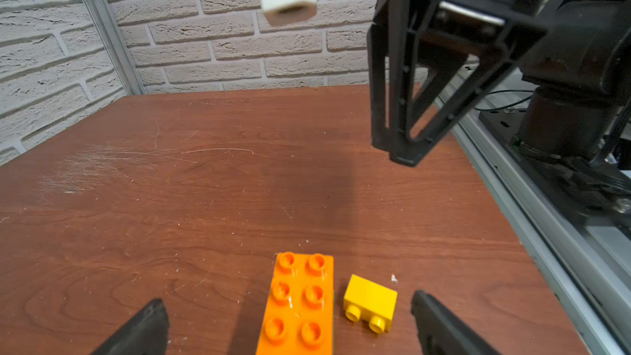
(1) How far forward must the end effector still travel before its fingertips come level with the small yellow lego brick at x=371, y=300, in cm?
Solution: around 4.9 centimeters
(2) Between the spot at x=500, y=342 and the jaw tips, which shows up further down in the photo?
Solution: the spot at x=500, y=342
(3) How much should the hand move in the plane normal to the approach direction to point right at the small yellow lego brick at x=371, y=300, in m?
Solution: 0.051 meters to the right and 0.066 meters down
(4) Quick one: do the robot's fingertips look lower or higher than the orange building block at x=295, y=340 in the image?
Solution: higher
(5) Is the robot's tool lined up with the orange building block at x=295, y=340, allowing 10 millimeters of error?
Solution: no
